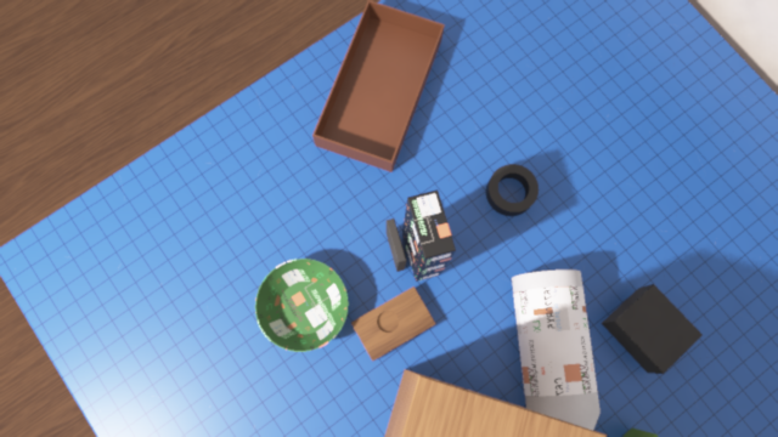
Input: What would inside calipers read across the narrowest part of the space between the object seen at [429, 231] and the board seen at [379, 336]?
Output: Approximately 0.7 centimeters
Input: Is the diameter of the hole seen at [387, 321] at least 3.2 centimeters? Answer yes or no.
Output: No
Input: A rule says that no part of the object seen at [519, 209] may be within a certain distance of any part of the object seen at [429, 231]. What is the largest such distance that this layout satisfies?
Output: Approximately 7.1 centimeters
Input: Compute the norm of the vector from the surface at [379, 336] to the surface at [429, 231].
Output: Approximately 15.4 centimeters
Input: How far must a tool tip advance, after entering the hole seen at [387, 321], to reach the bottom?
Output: Approximately 0.3 centimeters
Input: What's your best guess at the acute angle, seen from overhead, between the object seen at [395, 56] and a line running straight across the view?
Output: Approximately 70°
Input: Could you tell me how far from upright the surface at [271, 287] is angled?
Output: Approximately 30°
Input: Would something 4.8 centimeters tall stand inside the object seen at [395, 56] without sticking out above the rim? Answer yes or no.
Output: No
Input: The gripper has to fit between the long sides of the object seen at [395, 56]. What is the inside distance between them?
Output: Approximately 8.3 centimeters
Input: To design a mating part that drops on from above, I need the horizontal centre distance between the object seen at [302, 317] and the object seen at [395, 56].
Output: Approximately 24.7 centimeters
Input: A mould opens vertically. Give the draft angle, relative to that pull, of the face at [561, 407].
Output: Approximately 72°
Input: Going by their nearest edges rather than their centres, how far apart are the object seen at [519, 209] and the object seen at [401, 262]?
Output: Approximately 10.4 centimeters
